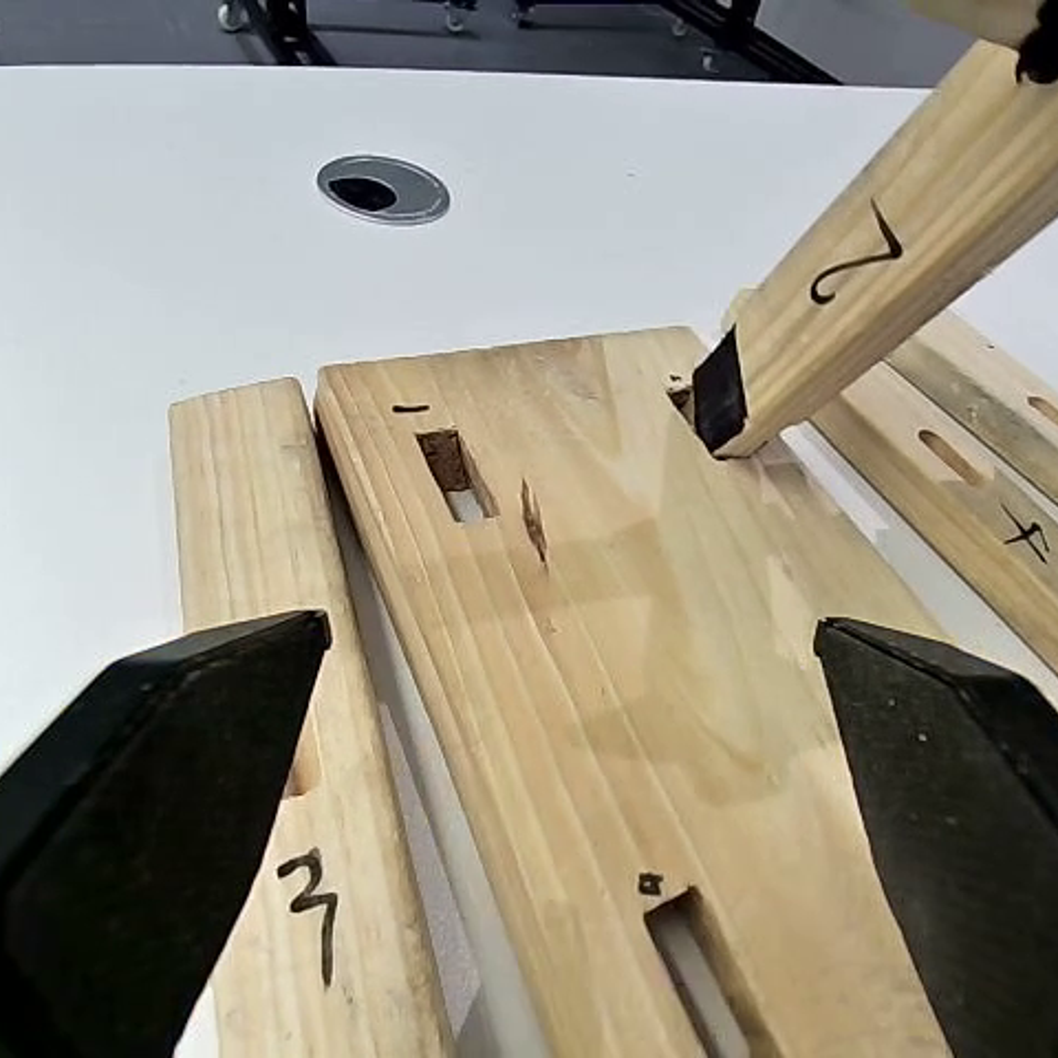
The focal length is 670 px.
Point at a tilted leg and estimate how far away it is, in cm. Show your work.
Pixel: (944, 197)
Edges: (912, 112), (1018, 248)
Size in the image = √((1018 − 912)² + (248 − 112)²) = 172 px
Physical size ≈ 4.1 cm
Distance = focal length × physical size ÷ size in the image = 670 × 4.1 ÷ 172 = 16.0 cm
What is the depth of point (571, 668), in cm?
15.8
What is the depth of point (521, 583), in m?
0.169
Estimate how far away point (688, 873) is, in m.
0.135
